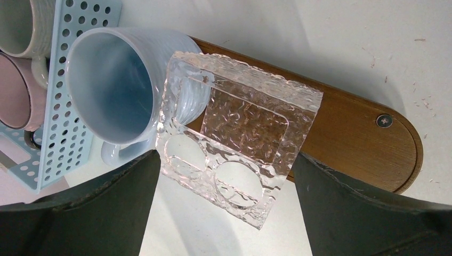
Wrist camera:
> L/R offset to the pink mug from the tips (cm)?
Left 27 cm
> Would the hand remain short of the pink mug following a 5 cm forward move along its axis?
Yep
